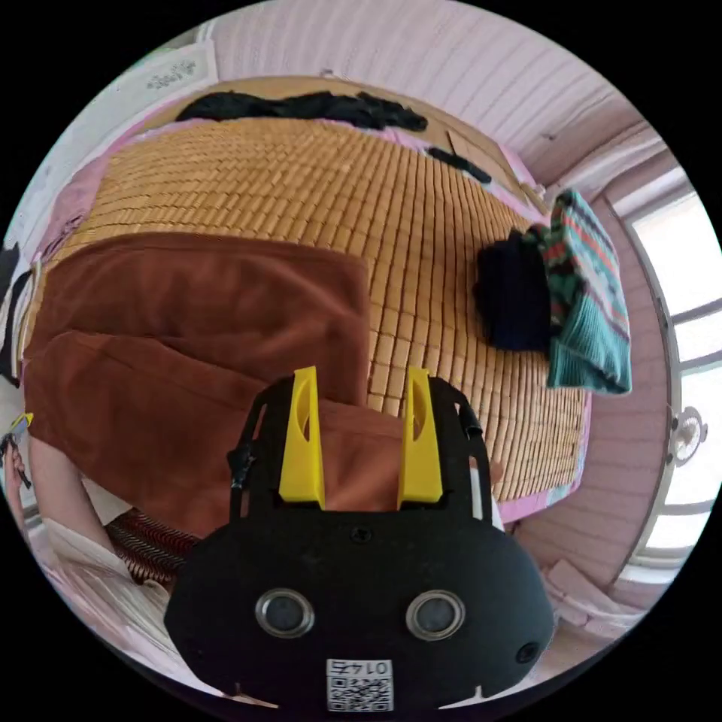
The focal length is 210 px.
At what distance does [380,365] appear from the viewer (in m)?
0.283

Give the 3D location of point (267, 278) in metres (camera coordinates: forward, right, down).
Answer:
(0.244, -0.124, -0.117)

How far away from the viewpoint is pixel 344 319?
26.1 cm

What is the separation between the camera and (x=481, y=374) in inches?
12.72

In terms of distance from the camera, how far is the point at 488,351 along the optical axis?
33.5 centimetres

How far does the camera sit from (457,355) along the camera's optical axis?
316 mm

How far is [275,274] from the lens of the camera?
24.6cm

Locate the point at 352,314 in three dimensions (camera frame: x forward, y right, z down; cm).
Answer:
(26.7, -1.3, -7.0)

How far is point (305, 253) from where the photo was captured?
266 mm

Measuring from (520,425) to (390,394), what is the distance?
0.281m

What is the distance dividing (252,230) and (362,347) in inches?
10.52

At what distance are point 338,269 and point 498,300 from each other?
25.0cm

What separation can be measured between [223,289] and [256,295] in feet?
0.156

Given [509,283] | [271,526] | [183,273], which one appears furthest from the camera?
[509,283]

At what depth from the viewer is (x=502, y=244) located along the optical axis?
0.291 meters

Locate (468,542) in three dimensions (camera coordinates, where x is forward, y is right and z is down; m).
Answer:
(0.040, 0.028, 0.045)

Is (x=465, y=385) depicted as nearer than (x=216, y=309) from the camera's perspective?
No

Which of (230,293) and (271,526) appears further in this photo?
(230,293)

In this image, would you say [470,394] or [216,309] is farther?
[470,394]

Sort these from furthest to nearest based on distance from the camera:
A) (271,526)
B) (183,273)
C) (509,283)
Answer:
(509,283) → (183,273) → (271,526)

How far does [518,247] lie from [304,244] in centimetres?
36.3

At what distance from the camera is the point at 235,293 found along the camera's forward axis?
23.2 cm
